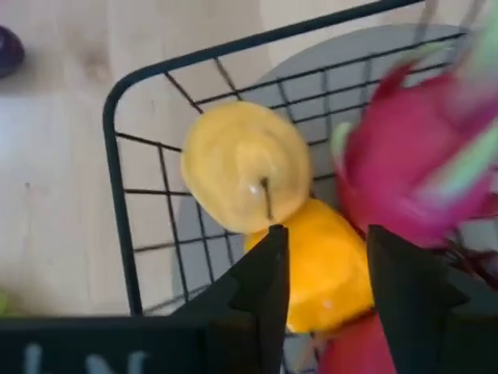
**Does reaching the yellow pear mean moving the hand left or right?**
left

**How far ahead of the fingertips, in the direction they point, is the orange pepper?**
0.063 metres

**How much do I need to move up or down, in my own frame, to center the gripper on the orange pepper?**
down by 0.055 metres

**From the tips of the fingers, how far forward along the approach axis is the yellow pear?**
0.068 metres

